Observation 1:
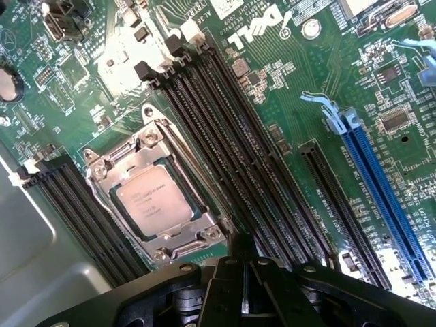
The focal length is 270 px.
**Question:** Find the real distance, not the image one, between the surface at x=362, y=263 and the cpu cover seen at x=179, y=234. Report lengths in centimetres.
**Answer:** My estimate is 10.4 cm.

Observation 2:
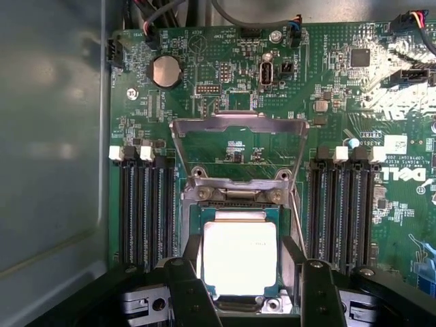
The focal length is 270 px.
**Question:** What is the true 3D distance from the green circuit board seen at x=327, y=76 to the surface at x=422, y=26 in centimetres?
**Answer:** That's roughly 5.2 cm.

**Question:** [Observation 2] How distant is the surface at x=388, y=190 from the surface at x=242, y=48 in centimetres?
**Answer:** The distance is about 12.7 cm.

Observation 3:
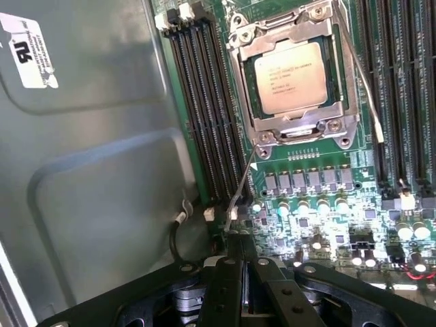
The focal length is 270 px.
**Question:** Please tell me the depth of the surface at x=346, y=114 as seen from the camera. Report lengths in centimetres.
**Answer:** Approximately 17.1 cm.

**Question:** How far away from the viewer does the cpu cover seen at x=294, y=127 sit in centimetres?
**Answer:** Approximately 18.1 cm.

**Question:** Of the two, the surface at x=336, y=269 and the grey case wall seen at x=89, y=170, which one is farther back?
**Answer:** It would be the surface at x=336, y=269.

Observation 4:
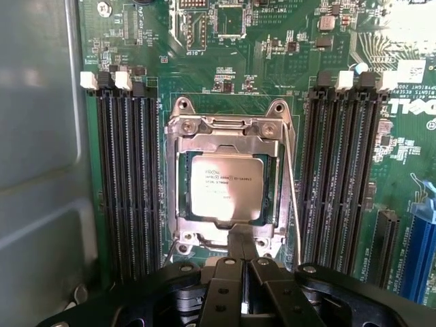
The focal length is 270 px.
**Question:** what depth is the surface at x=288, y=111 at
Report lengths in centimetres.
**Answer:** About 14.9 cm.

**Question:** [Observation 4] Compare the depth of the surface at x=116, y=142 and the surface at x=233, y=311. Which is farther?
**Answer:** That's the surface at x=116, y=142.

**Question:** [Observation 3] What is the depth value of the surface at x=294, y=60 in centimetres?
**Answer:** 16.9 cm.

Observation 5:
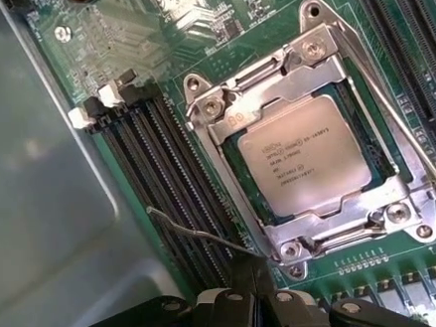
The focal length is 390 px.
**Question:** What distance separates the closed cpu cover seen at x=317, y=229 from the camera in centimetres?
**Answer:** It's 15.9 cm away.

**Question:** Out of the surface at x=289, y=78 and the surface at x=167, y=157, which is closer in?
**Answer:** the surface at x=289, y=78

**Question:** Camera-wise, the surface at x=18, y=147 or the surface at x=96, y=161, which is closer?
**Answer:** The surface at x=18, y=147, it seems.

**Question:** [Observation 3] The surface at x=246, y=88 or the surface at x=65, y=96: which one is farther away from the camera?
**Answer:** The surface at x=246, y=88 is more distant.

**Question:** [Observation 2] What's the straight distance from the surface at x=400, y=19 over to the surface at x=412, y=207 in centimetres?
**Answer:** Best guess: 11.0 cm.

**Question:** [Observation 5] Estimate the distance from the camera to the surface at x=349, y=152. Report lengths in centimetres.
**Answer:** Its depth is about 14.5 cm.

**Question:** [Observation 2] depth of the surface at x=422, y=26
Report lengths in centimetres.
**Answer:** Looks like 14.5 cm.

